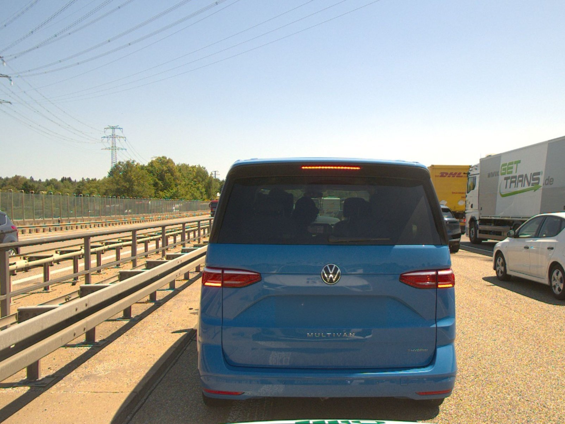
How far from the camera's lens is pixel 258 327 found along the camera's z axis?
3.76 m

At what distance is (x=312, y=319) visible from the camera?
12.3 ft

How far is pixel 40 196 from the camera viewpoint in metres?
54.9

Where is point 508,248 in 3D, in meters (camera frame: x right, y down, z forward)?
(4.87, 0.74, 12.07)

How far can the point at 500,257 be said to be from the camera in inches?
490

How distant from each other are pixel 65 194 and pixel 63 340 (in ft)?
198

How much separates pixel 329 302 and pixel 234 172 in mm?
1061

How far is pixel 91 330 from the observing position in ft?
16.7

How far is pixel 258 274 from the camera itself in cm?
372

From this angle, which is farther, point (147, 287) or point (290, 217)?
point (147, 287)

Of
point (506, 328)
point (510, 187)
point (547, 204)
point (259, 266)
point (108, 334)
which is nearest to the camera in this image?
point (259, 266)

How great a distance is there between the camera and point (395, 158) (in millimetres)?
4137

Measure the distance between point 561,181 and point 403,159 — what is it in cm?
1458

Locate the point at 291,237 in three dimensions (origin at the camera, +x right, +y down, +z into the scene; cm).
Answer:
(6, 16, 381)

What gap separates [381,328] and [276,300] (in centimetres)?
72

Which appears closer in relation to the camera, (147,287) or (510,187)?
(147,287)

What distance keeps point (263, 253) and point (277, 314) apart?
15.5 inches

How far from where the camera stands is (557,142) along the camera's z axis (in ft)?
55.9

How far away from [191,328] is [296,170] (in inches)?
148

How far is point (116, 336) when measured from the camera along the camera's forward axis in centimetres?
651

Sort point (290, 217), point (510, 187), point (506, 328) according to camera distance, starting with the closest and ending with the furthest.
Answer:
point (290, 217), point (506, 328), point (510, 187)

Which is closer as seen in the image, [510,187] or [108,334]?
[108,334]

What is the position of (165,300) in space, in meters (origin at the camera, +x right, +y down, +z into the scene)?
(-1.82, 1.30, 8.95)
